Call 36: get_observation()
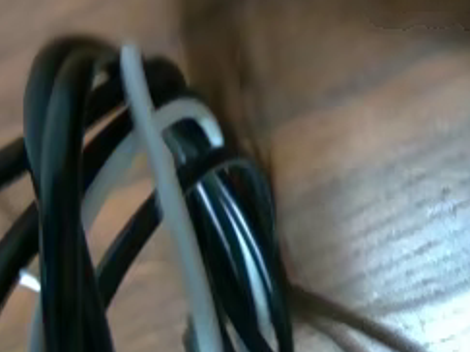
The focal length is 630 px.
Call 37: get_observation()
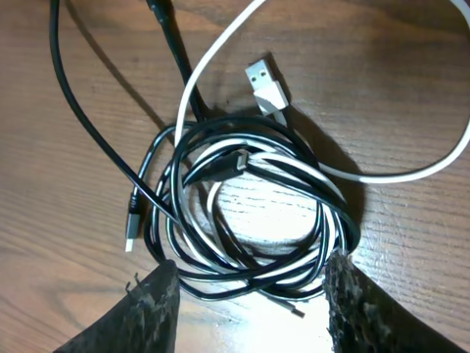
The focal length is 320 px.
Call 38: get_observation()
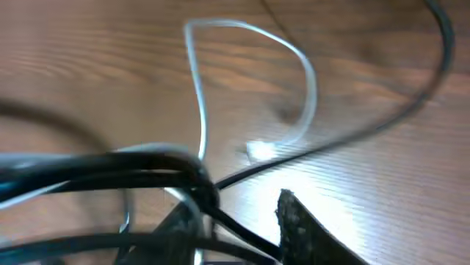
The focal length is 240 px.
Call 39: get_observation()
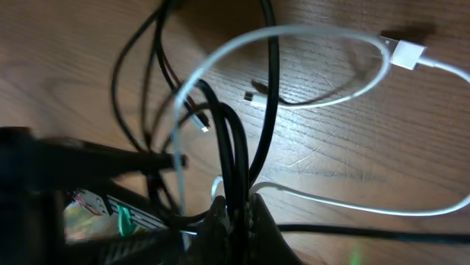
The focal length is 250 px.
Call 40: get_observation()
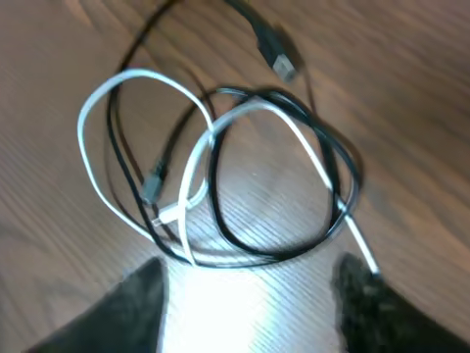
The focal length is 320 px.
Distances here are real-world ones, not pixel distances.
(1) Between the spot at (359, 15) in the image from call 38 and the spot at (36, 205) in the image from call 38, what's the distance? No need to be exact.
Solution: 68 cm
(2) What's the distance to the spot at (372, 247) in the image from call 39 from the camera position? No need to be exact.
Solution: 27 cm
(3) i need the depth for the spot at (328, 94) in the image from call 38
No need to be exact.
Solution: 20 cm
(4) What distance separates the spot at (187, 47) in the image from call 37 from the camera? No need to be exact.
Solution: 17 cm
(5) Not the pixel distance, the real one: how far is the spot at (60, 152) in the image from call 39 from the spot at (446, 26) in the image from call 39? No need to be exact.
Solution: 21 cm
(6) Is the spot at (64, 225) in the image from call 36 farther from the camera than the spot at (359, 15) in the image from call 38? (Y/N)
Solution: N
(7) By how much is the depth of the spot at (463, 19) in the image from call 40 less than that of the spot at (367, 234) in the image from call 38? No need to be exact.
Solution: 3 cm
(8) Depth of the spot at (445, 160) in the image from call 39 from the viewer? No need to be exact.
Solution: 18 cm
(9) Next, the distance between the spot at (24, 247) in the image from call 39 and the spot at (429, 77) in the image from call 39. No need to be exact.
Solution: 23 cm
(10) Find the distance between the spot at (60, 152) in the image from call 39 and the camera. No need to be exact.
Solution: 11 cm
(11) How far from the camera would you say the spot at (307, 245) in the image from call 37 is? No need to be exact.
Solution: 17 cm
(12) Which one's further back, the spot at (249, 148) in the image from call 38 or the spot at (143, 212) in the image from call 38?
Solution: the spot at (143, 212) in the image from call 38
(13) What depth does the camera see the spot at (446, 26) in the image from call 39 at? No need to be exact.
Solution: 14 cm
